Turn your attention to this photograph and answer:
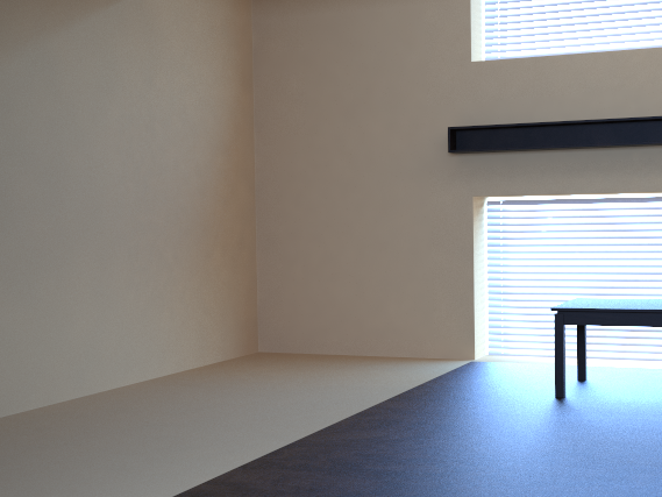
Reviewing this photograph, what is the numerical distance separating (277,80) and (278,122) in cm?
38

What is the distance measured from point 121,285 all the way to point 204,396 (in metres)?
1.14

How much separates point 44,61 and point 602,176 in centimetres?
436

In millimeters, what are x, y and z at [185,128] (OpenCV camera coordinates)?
(-1190, -982, 8526)

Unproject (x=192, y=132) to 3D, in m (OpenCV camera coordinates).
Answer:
(-1.15, -0.96, 8.62)

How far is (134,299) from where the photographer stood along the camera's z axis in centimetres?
786

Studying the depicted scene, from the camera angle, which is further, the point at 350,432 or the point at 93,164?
the point at 93,164

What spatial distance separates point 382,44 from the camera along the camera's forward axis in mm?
9042

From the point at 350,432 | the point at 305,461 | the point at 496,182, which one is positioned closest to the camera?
the point at 305,461

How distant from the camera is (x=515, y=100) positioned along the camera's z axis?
28.1 feet

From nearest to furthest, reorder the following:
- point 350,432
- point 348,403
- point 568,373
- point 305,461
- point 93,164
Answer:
point 305,461 → point 350,432 → point 348,403 → point 93,164 → point 568,373

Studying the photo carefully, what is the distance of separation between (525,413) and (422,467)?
4.96 feet

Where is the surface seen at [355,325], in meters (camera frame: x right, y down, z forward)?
(0.22, 0.69, 9.22)

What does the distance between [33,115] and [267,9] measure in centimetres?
326

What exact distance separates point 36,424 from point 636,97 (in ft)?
16.9

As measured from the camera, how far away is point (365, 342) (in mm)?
9190

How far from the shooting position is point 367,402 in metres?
6.81

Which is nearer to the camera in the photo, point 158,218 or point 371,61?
point 158,218

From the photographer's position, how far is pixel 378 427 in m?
5.95

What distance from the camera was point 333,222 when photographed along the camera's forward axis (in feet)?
30.5

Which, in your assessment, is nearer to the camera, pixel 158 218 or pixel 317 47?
pixel 158 218

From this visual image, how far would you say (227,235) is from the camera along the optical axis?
9126 millimetres

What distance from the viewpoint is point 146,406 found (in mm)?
6819
